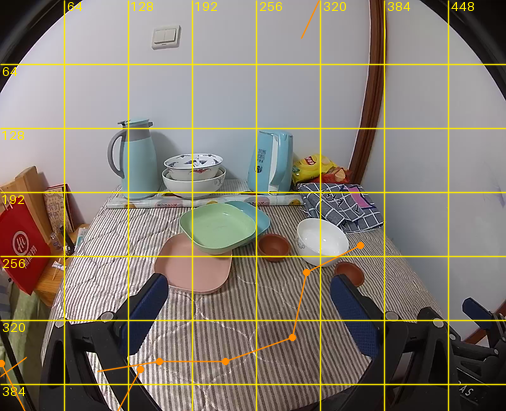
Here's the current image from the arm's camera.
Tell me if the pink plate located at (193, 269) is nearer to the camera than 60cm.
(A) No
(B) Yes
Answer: B
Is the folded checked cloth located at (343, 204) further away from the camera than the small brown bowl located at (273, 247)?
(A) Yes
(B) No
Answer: A
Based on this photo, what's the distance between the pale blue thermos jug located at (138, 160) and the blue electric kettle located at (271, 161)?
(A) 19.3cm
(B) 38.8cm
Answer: B
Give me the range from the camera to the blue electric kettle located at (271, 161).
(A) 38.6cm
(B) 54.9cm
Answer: B
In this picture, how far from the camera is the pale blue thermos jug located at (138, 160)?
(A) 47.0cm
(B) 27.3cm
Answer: A
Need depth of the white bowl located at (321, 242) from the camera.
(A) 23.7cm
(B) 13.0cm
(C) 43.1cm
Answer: C
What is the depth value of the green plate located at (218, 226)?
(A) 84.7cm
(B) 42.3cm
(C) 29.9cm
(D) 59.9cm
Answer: B
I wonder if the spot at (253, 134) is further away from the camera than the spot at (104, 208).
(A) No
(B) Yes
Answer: B
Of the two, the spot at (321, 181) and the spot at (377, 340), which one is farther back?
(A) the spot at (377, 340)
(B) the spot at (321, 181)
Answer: B
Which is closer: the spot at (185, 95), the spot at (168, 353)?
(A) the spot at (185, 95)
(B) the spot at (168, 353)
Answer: B
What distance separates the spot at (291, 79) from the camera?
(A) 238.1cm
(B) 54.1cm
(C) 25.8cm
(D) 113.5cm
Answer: B
